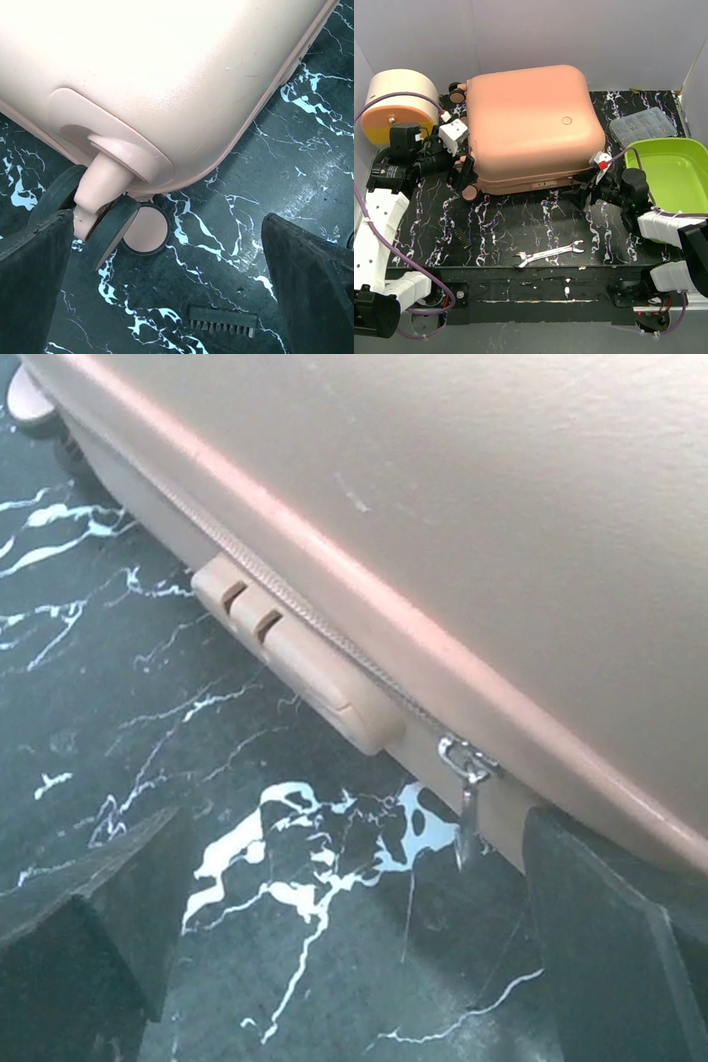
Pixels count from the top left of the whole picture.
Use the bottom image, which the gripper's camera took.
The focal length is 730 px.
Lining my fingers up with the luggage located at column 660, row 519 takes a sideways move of 1.5 inches right.
